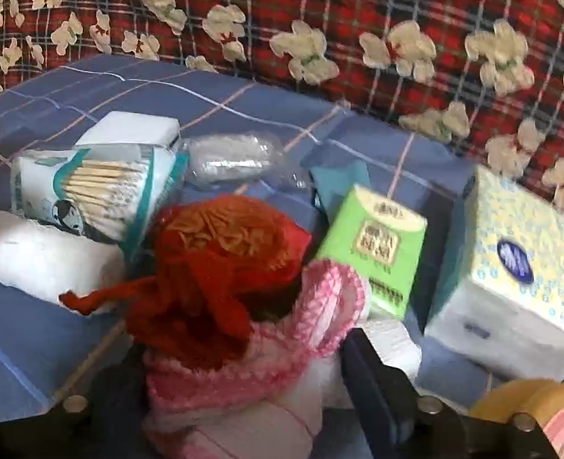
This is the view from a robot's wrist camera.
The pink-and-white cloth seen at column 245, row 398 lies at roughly 91 millimeters from the camera.
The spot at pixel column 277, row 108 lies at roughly 334 millimeters from the camera.
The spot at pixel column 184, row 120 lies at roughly 291 millimeters from the camera.
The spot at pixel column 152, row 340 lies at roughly 94 millimeters from the camera.
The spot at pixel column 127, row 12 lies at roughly 386 millimeters from the camera.
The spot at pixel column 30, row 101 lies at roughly 285 millimeters from the camera.
